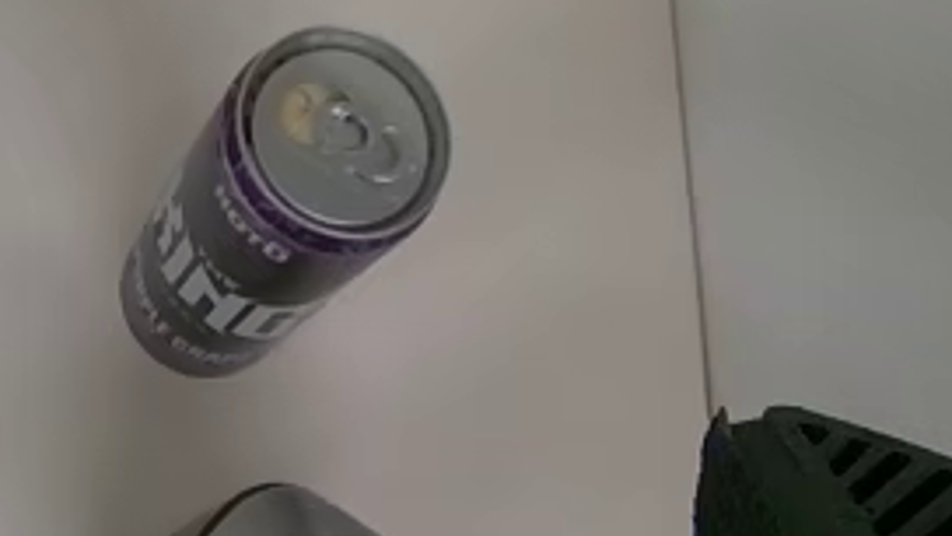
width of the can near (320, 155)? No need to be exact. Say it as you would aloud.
Fifty-three millimetres.
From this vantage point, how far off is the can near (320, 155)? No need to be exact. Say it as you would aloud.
Three hundred twenty-eight millimetres.
